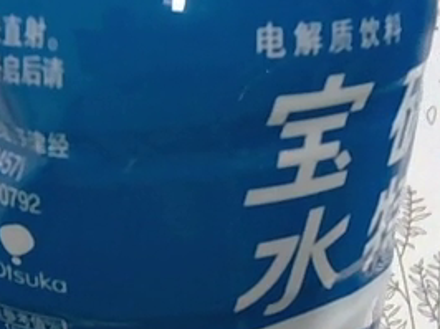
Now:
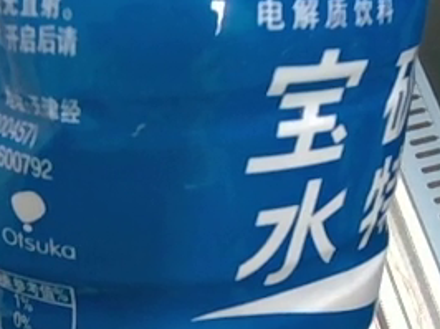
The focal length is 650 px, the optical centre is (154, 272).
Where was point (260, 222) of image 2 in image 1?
moved
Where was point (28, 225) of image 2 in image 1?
moved
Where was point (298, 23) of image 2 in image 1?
moved
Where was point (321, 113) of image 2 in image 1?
moved
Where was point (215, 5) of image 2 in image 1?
moved
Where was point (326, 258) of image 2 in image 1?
moved
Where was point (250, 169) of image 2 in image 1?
moved
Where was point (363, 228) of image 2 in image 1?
moved
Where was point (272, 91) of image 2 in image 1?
moved
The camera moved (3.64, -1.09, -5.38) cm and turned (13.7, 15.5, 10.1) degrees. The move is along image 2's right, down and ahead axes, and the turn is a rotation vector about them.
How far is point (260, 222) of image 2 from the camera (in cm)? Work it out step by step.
Same point in image 1: it moved, so can't triangulate
Estimated depth ≈ 6.1 cm
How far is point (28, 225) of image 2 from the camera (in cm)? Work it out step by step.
Same point in image 1: it moved, so can't triangulate
Estimated depth ≈ 6.2 cm
